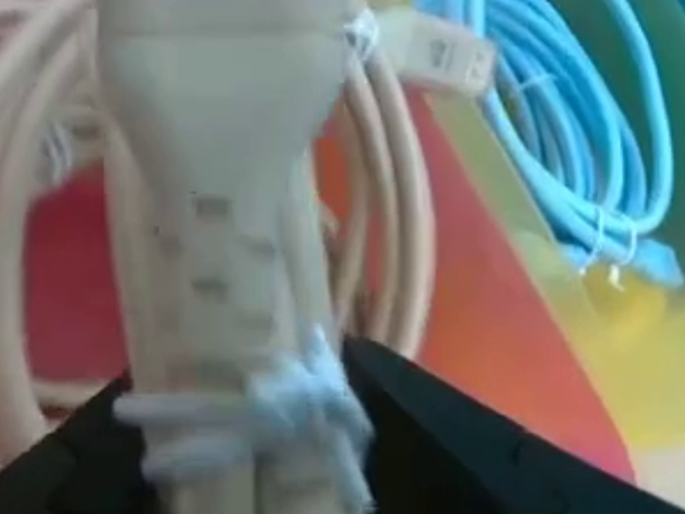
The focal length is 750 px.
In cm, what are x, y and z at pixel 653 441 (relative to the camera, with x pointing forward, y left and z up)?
(34.2, -12.8, -7.7)

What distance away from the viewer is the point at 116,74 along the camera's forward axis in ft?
0.216

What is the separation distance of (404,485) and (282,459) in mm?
19

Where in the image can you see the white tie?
(243, 418)

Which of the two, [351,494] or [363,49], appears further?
[363,49]

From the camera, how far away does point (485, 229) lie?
0.218 meters

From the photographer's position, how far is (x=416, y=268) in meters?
0.187

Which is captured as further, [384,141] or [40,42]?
[384,141]

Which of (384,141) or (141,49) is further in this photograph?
(384,141)

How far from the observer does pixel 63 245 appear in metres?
0.205

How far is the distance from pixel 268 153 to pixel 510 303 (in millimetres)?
161

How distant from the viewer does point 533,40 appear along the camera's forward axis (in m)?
0.358

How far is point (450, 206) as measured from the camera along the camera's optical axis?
22.0cm

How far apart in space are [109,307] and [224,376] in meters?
0.148

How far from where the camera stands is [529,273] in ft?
0.714

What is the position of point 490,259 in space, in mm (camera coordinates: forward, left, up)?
(219, -40, -1)

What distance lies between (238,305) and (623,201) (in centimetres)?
29.2

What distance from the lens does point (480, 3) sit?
26.9 centimetres
